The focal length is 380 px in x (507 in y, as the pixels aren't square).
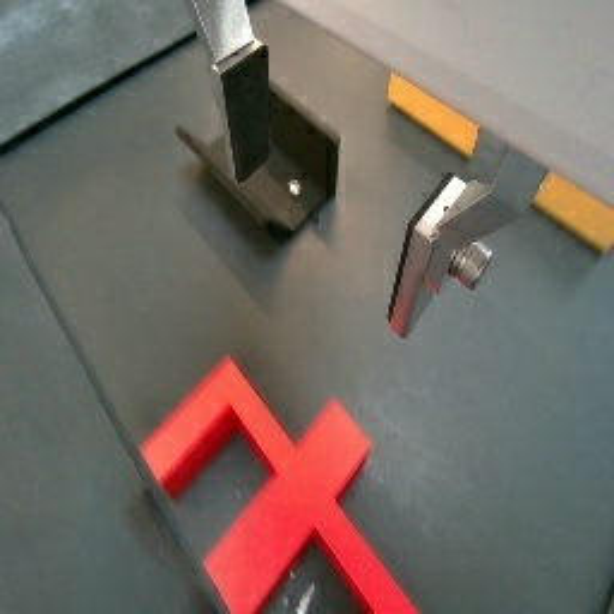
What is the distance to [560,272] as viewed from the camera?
309mm

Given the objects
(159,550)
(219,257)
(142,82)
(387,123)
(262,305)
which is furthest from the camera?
(142,82)

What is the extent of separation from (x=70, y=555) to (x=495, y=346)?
11.27 inches

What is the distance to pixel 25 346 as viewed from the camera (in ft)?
0.82

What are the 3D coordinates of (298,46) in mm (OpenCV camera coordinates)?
(-2, -239, 455)

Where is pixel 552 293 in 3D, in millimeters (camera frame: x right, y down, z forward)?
(204, -8, 299)

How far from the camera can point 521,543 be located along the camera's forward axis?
223 millimetres

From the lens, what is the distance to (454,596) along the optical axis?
0.21 metres

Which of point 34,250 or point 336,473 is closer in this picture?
point 336,473

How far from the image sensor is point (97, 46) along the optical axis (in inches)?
16.01

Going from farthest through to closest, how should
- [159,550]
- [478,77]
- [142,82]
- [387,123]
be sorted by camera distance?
[142,82]
[387,123]
[159,550]
[478,77]

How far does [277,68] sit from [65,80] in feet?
0.75

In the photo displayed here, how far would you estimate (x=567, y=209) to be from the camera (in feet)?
1.04

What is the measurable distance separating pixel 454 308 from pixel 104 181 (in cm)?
33.1

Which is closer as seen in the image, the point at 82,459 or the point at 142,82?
the point at 82,459

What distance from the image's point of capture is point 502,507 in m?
0.23

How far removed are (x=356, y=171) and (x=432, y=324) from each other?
0.14 metres

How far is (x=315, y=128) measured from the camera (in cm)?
31.6

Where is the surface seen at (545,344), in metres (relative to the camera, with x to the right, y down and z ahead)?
(0.185, 0.021, 0.280)

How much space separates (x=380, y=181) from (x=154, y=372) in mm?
237

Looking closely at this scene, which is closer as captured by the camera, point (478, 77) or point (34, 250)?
point (478, 77)

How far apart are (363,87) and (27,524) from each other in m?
0.41

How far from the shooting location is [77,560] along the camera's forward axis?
0.602ft
